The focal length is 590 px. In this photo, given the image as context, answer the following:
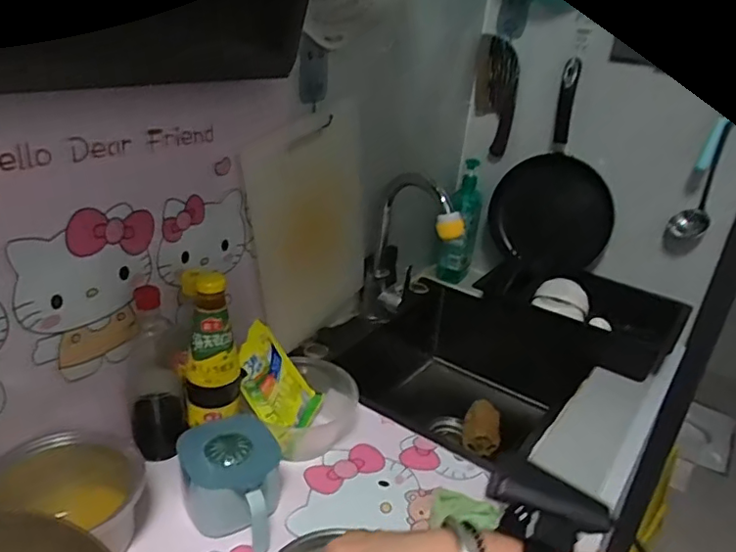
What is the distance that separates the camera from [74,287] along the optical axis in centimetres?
66.5

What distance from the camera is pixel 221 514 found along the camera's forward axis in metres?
0.657

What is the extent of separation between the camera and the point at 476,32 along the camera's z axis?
1.194 metres

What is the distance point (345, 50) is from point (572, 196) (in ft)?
1.796

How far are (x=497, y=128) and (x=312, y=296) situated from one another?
54.2 cm

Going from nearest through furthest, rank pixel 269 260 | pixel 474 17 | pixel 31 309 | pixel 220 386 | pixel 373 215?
pixel 31 309 → pixel 220 386 → pixel 269 260 → pixel 373 215 → pixel 474 17

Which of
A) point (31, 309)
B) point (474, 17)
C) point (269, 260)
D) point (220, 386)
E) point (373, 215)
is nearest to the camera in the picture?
point (31, 309)

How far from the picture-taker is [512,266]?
1241 mm

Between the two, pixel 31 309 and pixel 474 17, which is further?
pixel 474 17

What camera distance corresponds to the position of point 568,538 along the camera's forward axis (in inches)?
13.76

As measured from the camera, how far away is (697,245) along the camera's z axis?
43.84 inches

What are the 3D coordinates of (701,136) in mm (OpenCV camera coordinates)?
(542, -227, 958)

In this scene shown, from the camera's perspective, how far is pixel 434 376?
1.324 meters

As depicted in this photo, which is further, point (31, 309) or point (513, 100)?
point (513, 100)

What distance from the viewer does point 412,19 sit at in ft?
4.040

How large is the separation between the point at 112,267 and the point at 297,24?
1.178 feet

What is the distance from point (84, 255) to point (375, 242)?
0.546 m

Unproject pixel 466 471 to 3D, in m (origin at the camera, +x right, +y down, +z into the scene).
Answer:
(0.137, 0.272, 0.819)

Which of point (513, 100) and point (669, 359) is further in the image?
point (513, 100)

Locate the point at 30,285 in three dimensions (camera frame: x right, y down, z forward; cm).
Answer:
(-35.8, 1.0, 62.5)

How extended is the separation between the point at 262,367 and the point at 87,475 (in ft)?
0.828

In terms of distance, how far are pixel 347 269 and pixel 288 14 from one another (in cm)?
51.2

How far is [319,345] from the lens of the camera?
3.440ft
